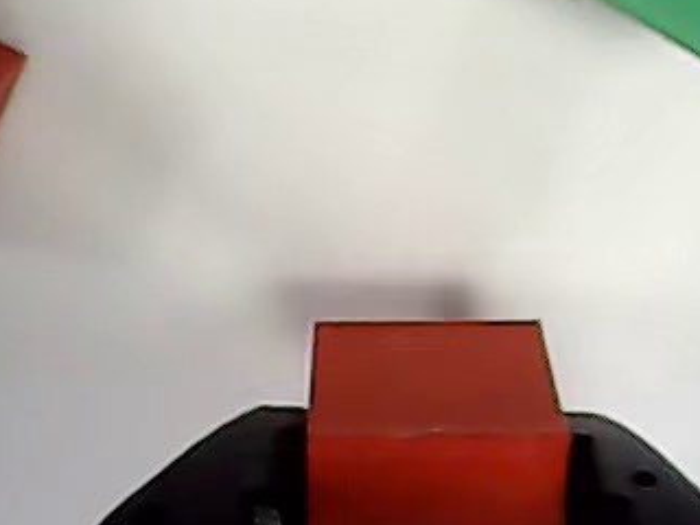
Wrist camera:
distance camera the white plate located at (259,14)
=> ~10.9 cm
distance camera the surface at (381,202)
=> ~11.5 cm
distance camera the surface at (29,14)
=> ~11.0 cm
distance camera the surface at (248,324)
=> ~12.1 cm
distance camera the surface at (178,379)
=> ~12.4 cm
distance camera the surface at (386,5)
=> ~10.8 cm
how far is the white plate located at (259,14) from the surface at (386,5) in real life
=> ~1.2 cm
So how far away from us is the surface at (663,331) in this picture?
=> ~11.9 cm
